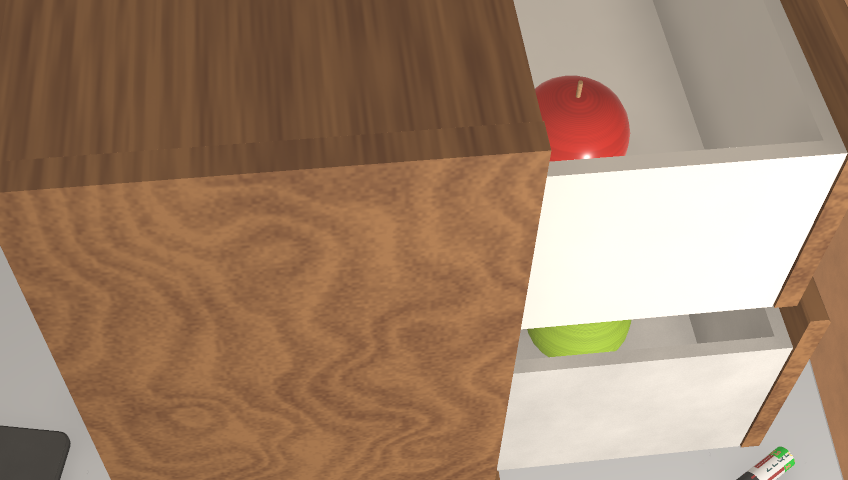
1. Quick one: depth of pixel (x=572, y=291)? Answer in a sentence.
The camera is separated from pixel (x=572, y=291) by 0.548 m.
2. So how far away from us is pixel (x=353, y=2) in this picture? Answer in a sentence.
In camera coordinates, pixel (x=353, y=2) has a depth of 0.469 m.
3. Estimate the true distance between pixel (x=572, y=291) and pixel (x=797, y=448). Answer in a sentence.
The estimated distance from pixel (x=797, y=448) to pixel (x=572, y=291) is 0.456 m.
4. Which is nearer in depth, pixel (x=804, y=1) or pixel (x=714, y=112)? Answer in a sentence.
Between pixel (x=714, y=112) and pixel (x=804, y=1), the nearer to the camera turns out to be pixel (x=804, y=1).
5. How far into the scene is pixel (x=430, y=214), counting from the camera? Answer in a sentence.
Pixel (x=430, y=214) is at a depth of 0.446 m.
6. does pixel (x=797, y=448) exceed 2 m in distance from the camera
no
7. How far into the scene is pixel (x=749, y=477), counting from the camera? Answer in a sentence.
The photo places pixel (x=749, y=477) at a depth of 0.880 m.
